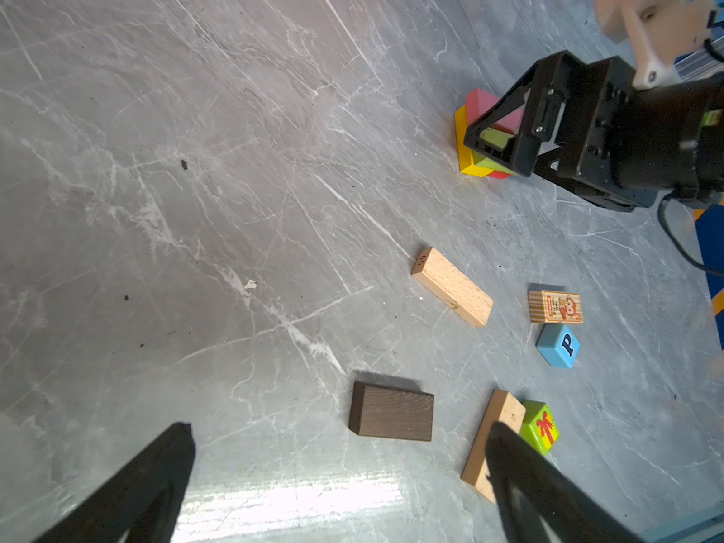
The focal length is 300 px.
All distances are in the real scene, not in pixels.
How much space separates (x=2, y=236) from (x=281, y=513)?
206mm

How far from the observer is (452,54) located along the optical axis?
329mm

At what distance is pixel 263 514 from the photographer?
0.178 metres

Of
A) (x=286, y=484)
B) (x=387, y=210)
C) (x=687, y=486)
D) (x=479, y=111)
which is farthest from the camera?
(x=687, y=486)

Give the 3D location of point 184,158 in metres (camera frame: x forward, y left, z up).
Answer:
(0.186, 0.114, 0.068)

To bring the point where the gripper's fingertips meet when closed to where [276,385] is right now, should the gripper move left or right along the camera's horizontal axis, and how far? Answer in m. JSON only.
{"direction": "left", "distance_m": 0.047}

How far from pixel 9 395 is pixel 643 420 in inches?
21.91

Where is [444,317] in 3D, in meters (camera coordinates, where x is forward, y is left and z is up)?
(0.266, -0.068, -0.037)

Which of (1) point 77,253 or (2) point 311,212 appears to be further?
(2) point 311,212

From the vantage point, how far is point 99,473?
0.145m

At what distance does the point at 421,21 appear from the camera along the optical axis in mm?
315

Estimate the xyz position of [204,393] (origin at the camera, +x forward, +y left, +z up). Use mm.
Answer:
(172, 92, -66)

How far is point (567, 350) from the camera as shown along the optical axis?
305 mm

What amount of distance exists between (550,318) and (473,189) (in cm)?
13.8

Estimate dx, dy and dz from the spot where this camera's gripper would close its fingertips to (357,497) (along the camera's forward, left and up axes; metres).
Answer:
(0.111, -0.004, -0.091)

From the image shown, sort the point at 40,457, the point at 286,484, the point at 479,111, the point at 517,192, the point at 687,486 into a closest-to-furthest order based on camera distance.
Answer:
the point at 40,457 → the point at 286,484 → the point at 479,111 → the point at 517,192 → the point at 687,486

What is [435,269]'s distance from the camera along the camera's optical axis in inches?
9.86

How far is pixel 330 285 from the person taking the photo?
0.220 m

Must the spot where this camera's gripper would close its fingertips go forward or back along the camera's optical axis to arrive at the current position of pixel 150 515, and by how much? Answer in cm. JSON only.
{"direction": "back", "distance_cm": 2.0}

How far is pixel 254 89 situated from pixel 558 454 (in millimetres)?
397

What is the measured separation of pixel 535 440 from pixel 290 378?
0.212 m

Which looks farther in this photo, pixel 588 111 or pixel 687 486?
pixel 687 486

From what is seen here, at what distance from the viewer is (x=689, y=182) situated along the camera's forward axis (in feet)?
0.591

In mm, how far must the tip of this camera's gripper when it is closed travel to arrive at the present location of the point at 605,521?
63

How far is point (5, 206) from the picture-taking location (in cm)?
14.2

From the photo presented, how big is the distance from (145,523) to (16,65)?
0.229 meters

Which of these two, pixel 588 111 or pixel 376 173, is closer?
pixel 588 111
